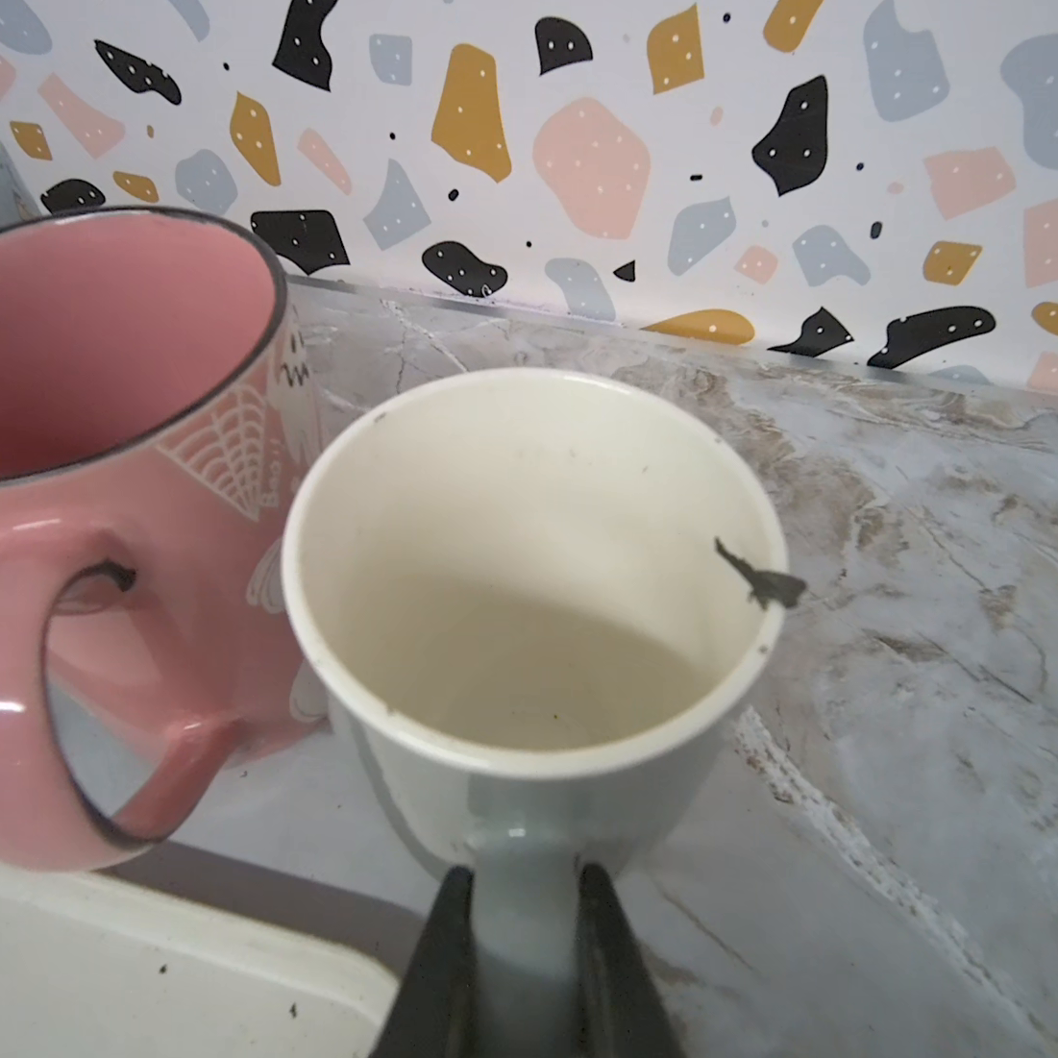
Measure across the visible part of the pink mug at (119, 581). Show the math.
Actual span ≈ 12.8 cm
Edges: (1, 231), (194, 804)
Span in the image = √((194 − 1)² + (804 − 231)²) = 605 px
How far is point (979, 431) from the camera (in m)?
0.290
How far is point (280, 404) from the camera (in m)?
0.130
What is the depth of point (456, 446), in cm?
13.1
